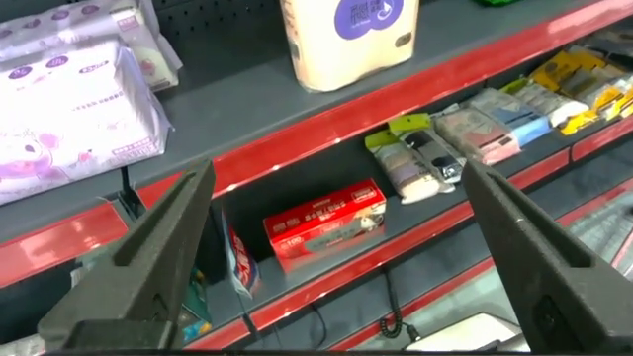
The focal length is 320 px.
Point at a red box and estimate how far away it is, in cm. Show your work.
Position in the image: (328, 222)
Opposite edges: (273, 245), (385, 198)
Apparent size = √((385 − 273)² + (245 − 198)²) = 121 px
Physical size ≈ 22.8 cm
Depth = focal length × physical size ÷ apparent size = 320 × 22.8 ÷ 121 = 60.3 cm
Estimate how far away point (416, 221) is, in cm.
70.1
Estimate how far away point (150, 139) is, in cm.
33.3
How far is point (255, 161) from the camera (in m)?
0.351
